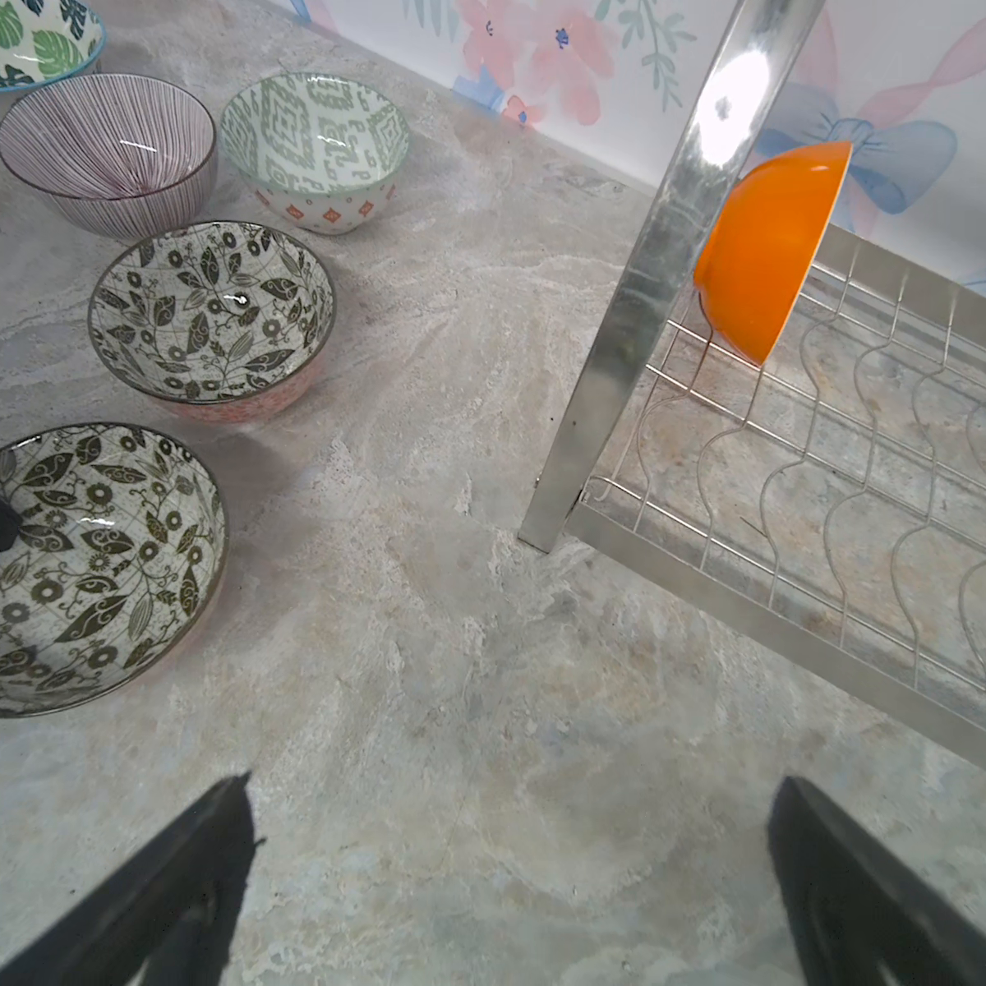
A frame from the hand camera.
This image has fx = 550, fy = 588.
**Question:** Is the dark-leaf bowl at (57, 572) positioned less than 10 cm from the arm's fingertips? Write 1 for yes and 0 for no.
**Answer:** 0

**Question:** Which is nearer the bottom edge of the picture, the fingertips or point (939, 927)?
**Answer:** Point (939, 927) is nearer the bottom of the picture than the fingertips.

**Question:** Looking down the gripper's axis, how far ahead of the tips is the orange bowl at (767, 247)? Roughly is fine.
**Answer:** That'd be 10 in.

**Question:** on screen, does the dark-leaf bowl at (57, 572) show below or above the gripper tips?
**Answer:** In the image, the dark-leaf bowl at (57, 572) is above the gripper tips.

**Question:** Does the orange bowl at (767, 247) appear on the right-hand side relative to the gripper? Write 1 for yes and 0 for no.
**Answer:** 1

